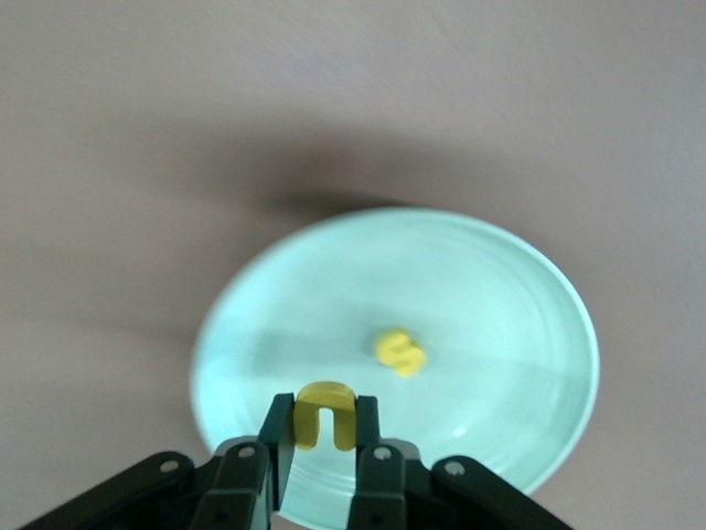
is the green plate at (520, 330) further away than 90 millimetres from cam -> yes
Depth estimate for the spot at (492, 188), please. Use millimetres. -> Roughly 200 millimetres from the viewpoint.
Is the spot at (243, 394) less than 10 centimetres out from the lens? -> no
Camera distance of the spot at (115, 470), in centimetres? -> Around 25.7 centimetres.
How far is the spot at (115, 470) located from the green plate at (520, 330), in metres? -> 0.251 metres or so.
